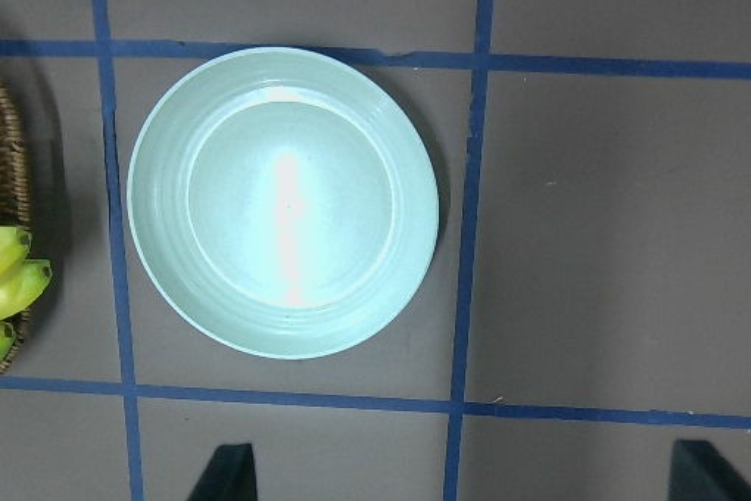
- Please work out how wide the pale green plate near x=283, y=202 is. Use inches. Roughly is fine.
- 8 inches
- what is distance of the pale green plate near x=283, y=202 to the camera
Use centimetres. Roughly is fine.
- Its depth is about 45 centimetres.
